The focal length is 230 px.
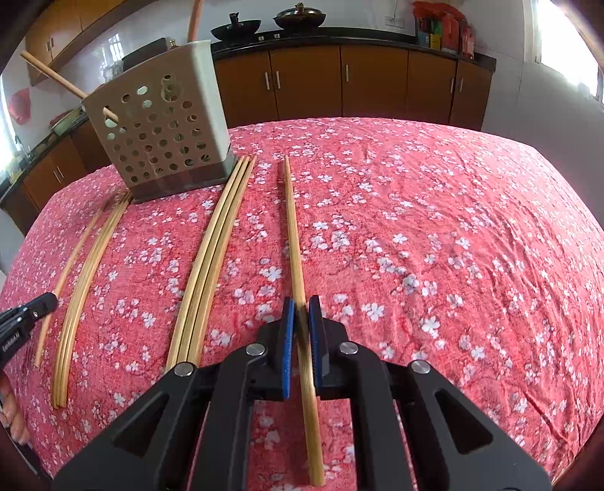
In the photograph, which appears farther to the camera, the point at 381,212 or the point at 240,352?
the point at 381,212

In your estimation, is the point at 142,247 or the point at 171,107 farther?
the point at 142,247

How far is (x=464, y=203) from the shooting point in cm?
18.4

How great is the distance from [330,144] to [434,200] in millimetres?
140

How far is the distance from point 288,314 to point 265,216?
0.102m

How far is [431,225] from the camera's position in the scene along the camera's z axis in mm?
167

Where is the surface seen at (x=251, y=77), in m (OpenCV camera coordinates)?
(-0.274, -0.912, 1.011)

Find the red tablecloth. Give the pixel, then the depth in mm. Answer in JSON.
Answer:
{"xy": [433, 226], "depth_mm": 166}

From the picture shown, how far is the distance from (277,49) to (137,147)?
1.179m

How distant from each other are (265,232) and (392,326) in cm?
11.1

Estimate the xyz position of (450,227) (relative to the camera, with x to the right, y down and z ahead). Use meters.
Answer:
(0.123, -0.015, 0.164)

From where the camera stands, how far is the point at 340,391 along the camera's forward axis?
6.4 cm

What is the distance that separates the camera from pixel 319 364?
0.071 metres

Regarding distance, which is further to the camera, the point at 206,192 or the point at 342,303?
the point at 206,192

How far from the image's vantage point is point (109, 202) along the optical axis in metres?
0.240

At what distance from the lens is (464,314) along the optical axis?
0.117 meters

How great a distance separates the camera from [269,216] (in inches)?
7.31

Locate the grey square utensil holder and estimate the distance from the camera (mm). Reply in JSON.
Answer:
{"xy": [163, 132], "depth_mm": 169}

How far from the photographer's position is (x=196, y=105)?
157 millimetres
